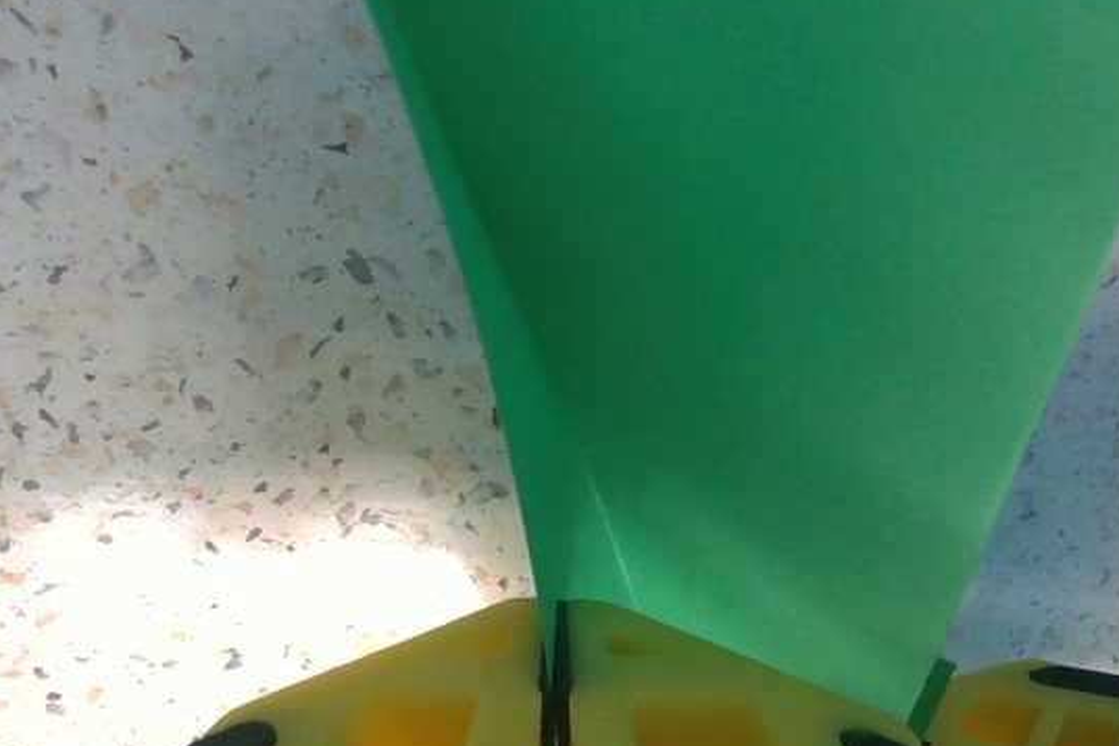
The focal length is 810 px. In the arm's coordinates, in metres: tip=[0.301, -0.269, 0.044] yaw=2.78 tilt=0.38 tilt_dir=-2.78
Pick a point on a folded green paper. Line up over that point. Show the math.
Folded green paper: pixel (776, 259)
Going straight down, the gripper lands at: (496, 519)
Offset right in the picture ≈ 0.043 m
Offset up in the picture ≈ 0.039 m
Picture right, in the arm's axes = (cos(yaw), sin(yaw)) = (cos(2.78), sin(2.78)) = (-0.935, 0.354)
Picture up, in the arm's axes = (-sin(yaw), cos(yaw)) = (-0.354, -0.935)
Move = offset right × picture right + offset up × picture up = 0.043 × (-0.935, 0.354) + 0.039 × (-0.354, -0.935) = (-0.054, -0.021) m
Target = tip + move = (0.301, -0.269) + (-0.054, -0.021) = (0.247, -0.290) m
Length of the move = √((-0.054)² + (-0.021)²) = 0.058 m
Lined up before the move (within 0.02 m)? 0.058 ≥ 0.02, so no
